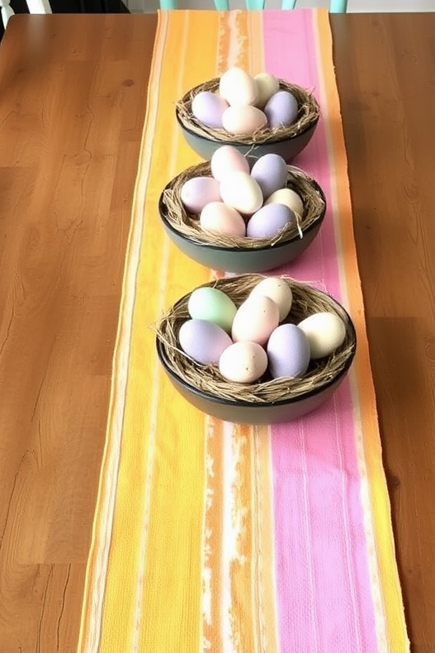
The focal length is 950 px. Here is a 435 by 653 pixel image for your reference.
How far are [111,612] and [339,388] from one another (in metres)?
0.41

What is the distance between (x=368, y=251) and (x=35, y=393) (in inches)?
20.5

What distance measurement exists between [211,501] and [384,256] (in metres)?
0.50

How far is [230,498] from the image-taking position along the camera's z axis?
1.04m

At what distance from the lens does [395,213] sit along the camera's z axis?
1445mm

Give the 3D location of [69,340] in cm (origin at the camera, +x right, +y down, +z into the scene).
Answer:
(-19, 2, 125)

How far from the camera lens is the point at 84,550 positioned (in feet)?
3.28

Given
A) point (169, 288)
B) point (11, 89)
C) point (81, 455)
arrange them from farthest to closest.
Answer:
point (11, 89) > point (169, 288) > point (81, 455)

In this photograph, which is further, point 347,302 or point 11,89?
point 11,89

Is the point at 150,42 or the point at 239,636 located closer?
the point at 239,636

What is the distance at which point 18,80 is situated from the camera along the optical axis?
5.78ft

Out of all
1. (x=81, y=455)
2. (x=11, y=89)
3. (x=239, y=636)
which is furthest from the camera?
(x=11, y=89)

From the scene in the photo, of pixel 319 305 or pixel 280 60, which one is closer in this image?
pixel 319 305

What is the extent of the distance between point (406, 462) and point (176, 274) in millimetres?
439

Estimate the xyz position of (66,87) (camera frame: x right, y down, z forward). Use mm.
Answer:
(-267, -420, 1743)

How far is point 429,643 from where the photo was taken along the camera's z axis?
908mm

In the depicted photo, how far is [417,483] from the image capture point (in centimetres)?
106

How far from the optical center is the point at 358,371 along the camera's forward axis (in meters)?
1.19

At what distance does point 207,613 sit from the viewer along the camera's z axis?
935 millimetres

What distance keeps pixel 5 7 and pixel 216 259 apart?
88 cm

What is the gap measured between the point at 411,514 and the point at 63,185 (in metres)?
0.79

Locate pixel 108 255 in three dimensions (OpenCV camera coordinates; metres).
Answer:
(-0.16, -0.10, 1.38)

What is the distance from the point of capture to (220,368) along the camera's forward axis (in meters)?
1.08
